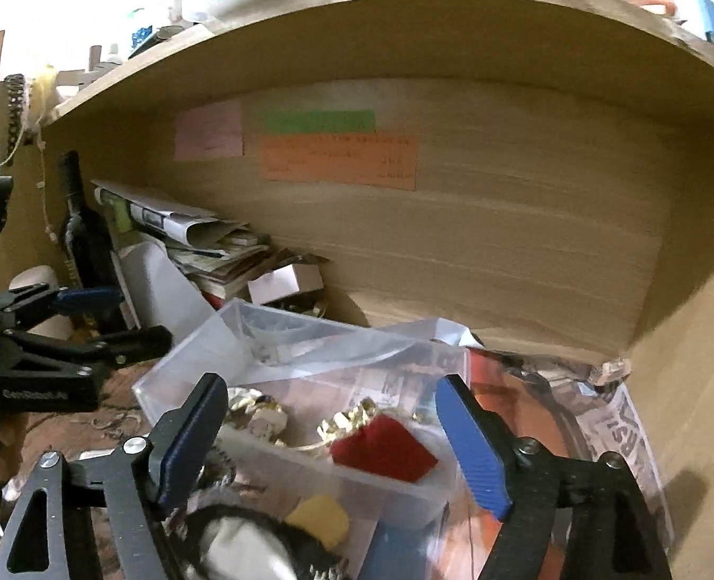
Please identify which of the surface at (468, 323) and the surface at (452, 528) is nearest the camera.
[a] the surface at (452, 528) [b] the surface at (468, 323)
=> [a] the surface at (452, 528)
If I drew a straight line from the surface at (468, 526) to the surface at (109, 356), how long would it be?
[a] 10.6 in [b] 5.2 in [c] 7.5 in
=> [a] 10.6 in
What distance separates the surface at (109, 356) from the camera?
[a] 2.2 in [b] 4.7 in
=> [b] 4.7 in
From where this photo was taken, how far away is the surface at (301, 109)?
[a] 7.9 in [b] 14.0 in
=> [b] 14.0 in
Let me know the depth of the surface at (468, 526).
[a] 15.0 in [b] 2.0 in [c] 4.0 in [d] 7.7 in
=> [d] 7.7 in
